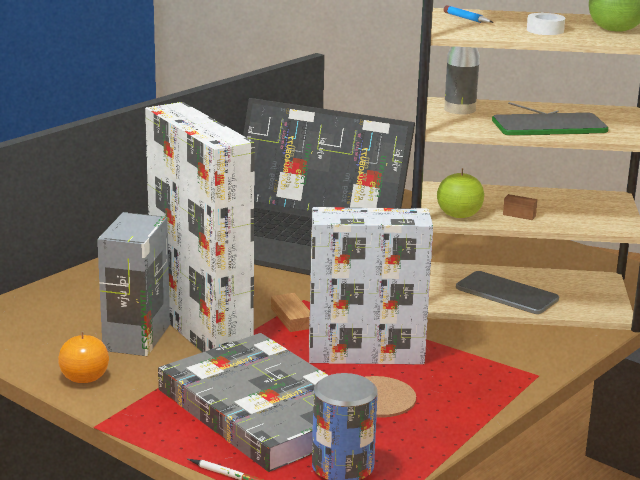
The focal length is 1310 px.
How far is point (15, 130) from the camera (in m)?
3.55
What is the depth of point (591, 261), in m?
2.13
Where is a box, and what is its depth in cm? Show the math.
Position in the image: (204, 221)
Edge pixels: (199, 111), (206, 350)
Size in pixels = √((206 − 199)² + (350 − 111)²) = 239 px
Actual size ≈ 32.8 cm
Depth = focal length × actual size / size in pixels = 1310 × 32.8 / 239 = 179.8 cm
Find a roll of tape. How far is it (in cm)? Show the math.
Position in the image: (546, 23)
Edge pixels: (527, 24), (564, 24)
Size in pixels = 564 − 527 = 37 px
Actual size ≈ 5.0 cm
Depth = focal length × actual size / size in pixels = 1310 × 5.0 / 37 = 177.0 cm
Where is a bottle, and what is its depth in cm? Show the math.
Position in the image: (461, 80)
Edge pixels: (446, 79), (477, 81)
Size in pixels = √((477 − 446)² + (81 − 79)²) = 31 px
Actual size ≈ 4.5 cm
Depth = focal length × actual size / size in pixels = 1310 × 4.5 / 31 = 190.2 cm
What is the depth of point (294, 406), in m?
1.62
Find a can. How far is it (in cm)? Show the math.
Position in the image: (344, 427)
Edge pixels: (313, 425), (375, 427)
Size in pixels = √((375 − 313)² + (427 − 425)²) = 62 px
Actual size ≈ 7.2 cm
Depth = focal length × actual size / size in pixels = 1310 × 7.2 / 62 = 152.1 cm
